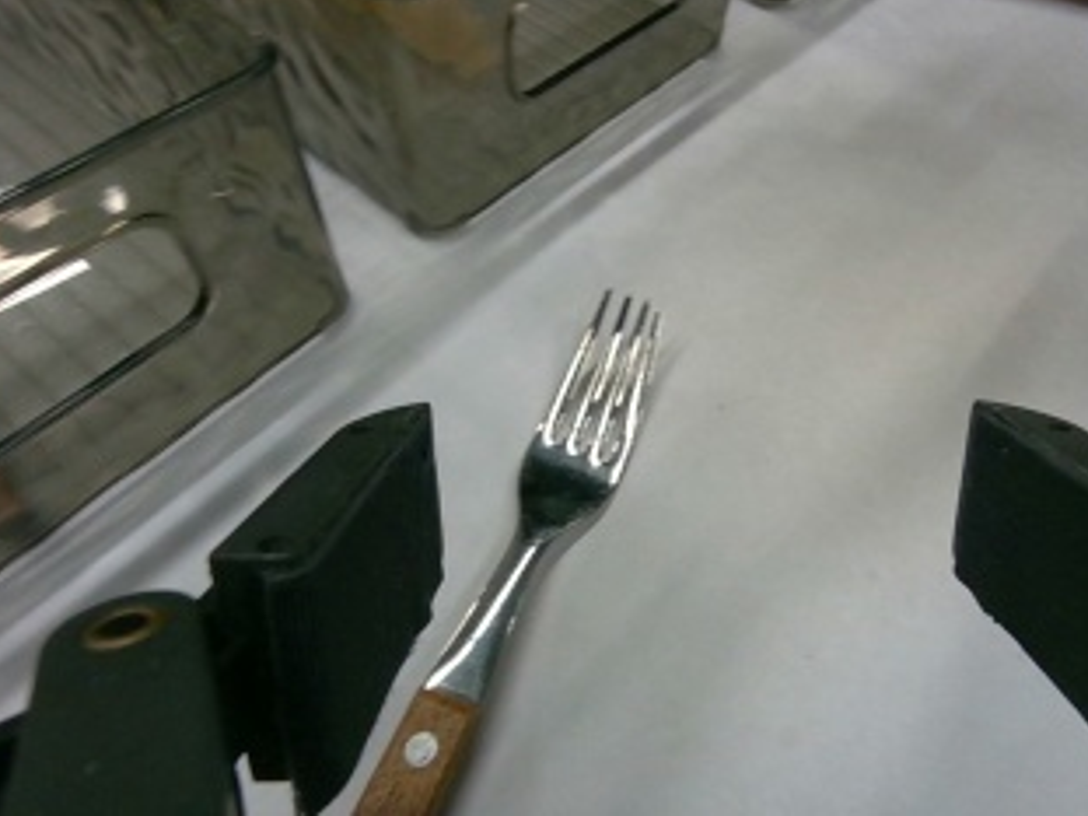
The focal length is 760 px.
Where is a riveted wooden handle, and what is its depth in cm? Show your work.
Position in the image: (414, 772)
Endpoints: (391, 746), (453, 777)
Size in pixels = sqrt((453 - 391)^2 + (777 - 746)^2) = 69 px
True size ≈ 1.3 cm
Distance = focal length * true size / size in pixels = 760 * 1.3 / 69 = 14.3 cm
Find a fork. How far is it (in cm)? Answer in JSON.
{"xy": [582, 446], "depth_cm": 19.2}
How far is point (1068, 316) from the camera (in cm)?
23.2
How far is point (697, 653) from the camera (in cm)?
16.7
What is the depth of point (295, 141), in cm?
16.1
